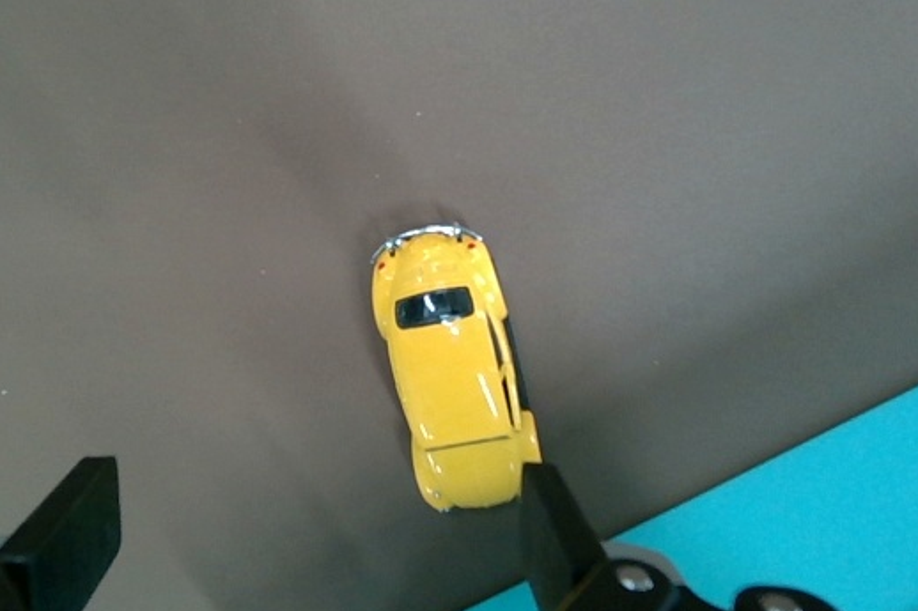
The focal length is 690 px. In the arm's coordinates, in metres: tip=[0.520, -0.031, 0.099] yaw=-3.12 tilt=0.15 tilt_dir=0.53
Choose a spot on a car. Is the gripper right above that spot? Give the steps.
Car: pixel (451, 367)
Where the gripper would land: (374, 332)
Offset right in the picture ≈ 0.029 m
Offset up in the picture ≈ -0.001 m
Picture right, in the arm's axes = (cos(yaw), sin(yaw)) = (cos(-3.12), sin(-3.12)) = (-1.000, -0.022)
Picture up, in the arm's axes = (-sin(yaw), cos(yaw)) = (0.022, -1.000)
Move = offset right × picture right + offset up × picture up = 0.029 × (-1.000, -0.022) + (-0.001) × (0.022, -1.000) = (-0.029, 0.000) m
Goal = tip + move = (0.520, -0.031) + (-0.029, 0.000) = (0.491, -0.031) m
Distance to move = √((-0.029)² + 0.000²) = 0.029 m
Lined up (within 0.02 m)? 0.029 ≥ 0.02, so no
